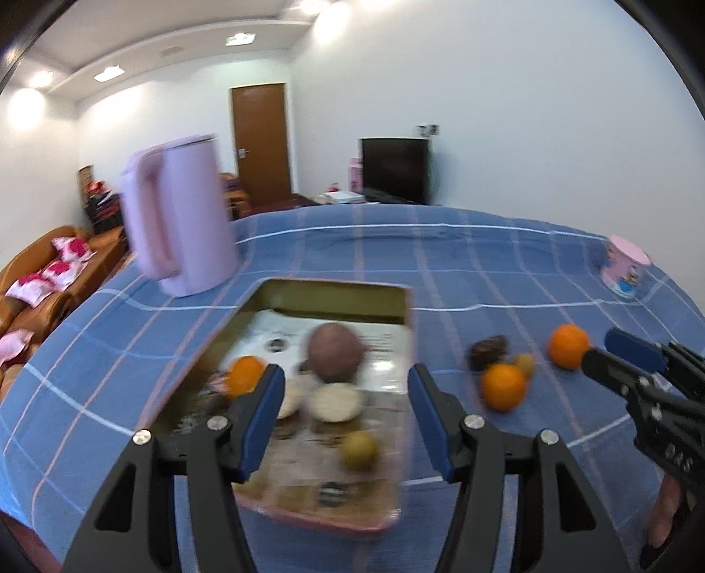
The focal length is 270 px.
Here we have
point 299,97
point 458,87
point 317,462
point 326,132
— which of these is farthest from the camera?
point 299,97

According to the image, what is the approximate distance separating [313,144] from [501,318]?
358.6 cm

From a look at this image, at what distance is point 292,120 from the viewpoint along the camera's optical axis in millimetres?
3518

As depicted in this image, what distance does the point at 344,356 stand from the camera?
0.587 feet

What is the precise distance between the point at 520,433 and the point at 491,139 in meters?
1.488

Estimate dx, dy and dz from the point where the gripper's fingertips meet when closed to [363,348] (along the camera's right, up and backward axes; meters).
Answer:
(0.013, 0.001, -0.060)

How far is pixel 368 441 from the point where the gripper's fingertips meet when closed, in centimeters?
4.9

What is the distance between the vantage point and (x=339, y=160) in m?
2.653

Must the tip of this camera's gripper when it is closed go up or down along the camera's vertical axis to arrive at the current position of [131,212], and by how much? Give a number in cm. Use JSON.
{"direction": "up", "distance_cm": 13.2}

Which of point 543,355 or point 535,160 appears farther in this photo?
point 535,160

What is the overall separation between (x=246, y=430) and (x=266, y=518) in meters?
0.100

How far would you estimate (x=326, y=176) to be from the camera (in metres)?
3.050

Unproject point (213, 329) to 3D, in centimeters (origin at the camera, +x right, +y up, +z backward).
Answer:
(-14.1, -3.0, -26.5)

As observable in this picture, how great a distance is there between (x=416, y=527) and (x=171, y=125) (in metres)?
4.511

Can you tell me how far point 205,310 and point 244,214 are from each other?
3.015 metres

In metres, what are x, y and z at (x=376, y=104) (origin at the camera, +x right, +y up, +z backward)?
(0.262, 1.628, -1.788)

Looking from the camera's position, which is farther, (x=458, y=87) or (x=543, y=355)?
(x=458, y=87)

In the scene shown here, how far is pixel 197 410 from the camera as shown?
0.165 metres

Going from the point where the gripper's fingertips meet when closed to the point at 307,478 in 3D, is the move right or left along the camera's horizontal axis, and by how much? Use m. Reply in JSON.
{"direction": "left", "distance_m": 0.023}

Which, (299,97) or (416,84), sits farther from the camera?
(299,97)

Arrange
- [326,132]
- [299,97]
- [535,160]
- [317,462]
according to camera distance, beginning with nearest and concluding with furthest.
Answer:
[317,462] < [535,160] < [326,132] < [299,97]

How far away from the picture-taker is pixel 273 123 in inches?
135.38

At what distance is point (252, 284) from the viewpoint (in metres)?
0.350

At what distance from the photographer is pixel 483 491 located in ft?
0.148

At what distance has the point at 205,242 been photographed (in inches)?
12.70

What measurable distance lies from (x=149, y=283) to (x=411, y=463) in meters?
0.424

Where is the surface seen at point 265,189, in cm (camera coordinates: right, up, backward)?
(-126.9, 179.4, -394.3)
